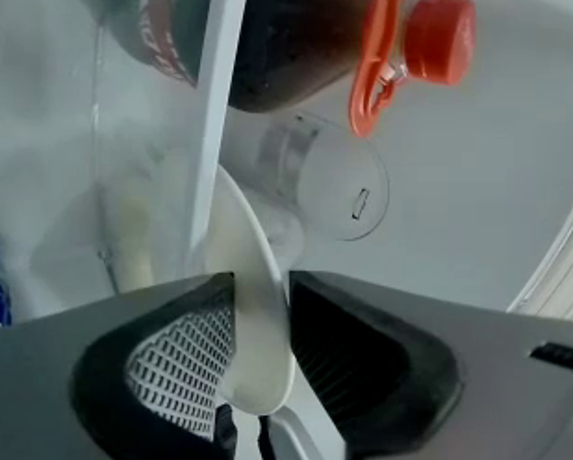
Of the surface at (347, 36) and the surface at (488, 110), the lower depth value goes to the surface at (347, 36).
Between the surface at (477, 45) and the surface at (32, 212), the one lying at greater depth is the surface at (32, 212).
The surface at (418, 262) and the surface at (32, 212) sit about 17.6 inches from each other.
Measured point to point, the surface at (314, 12) and the surface at (488, 110) are 7.3 inches apart.
The scene depth at the surface at (290, 245) is 12.9 inches.
The z-distance from the camera to the surface at (418, 262) is 10.6 inches.
The estimated depth of the surface at (314, 12) from the camera is 3.1 inches.
